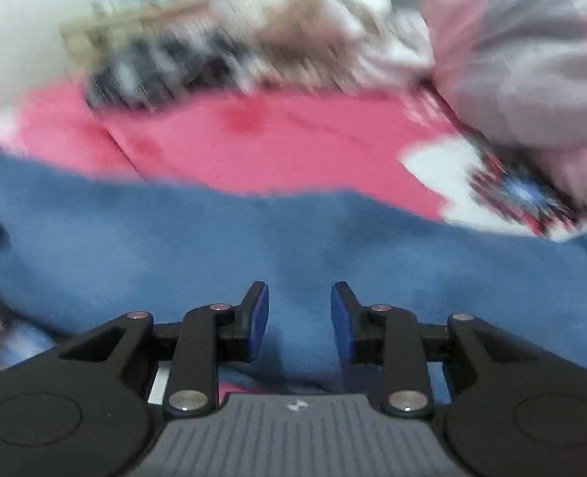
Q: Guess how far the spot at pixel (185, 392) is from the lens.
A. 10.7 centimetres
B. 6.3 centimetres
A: B. 6.3 centimetres
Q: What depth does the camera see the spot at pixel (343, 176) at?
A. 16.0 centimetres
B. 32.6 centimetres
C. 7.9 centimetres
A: B. 32.6 centimetres
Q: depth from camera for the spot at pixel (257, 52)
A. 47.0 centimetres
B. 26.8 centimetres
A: A. 47.0 centimetres
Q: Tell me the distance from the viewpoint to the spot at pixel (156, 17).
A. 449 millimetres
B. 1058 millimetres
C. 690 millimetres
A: B. 1058 millimetres
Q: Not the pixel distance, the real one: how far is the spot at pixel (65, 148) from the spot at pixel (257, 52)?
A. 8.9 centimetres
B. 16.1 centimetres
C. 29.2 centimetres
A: C. 29.2 centimetres
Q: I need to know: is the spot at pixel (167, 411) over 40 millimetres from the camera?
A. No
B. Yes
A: B. Yes
